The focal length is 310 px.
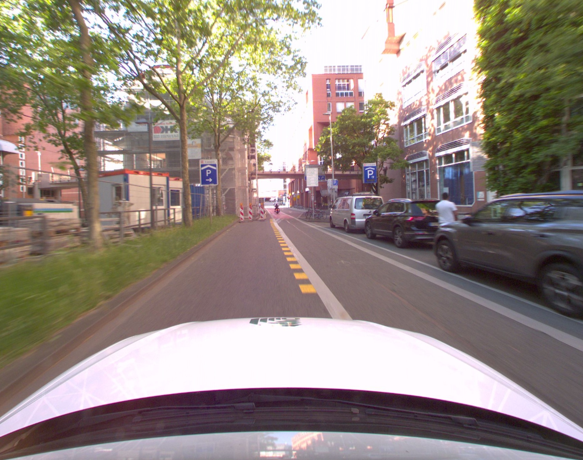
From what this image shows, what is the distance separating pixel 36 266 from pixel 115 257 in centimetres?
157

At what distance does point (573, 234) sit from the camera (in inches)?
168

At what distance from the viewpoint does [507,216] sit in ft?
18.0

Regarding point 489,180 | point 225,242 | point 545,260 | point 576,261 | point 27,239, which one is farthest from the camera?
point 489,180

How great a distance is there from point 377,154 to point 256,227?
1187 cm

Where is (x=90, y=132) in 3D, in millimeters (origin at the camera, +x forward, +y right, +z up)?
(6869, -4846, 2309)

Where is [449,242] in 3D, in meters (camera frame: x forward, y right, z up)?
(6.93, 3.37, -0.24)

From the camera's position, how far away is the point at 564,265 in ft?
14.4

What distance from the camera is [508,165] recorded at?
14408 mm

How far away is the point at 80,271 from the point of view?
495 cm

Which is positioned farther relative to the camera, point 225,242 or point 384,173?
point 384,173

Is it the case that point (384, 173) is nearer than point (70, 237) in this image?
No

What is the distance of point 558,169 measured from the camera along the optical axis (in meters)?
12.6

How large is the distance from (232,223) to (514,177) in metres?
16.7

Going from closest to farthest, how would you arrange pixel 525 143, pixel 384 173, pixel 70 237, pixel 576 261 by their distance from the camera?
pixel 576 261
pixel 70 237
pixel 525 143
pixel 384 173

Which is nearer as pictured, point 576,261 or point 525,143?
point 576,261

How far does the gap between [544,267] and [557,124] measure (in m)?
10.8

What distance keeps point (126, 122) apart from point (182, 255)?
3653mm

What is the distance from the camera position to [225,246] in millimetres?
10981

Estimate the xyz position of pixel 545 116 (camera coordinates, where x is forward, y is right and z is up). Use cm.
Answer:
(1270, 1012, 455)

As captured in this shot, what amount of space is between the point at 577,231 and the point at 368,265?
4.00 m

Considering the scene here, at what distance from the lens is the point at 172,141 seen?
31943mm

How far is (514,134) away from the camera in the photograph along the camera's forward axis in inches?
546
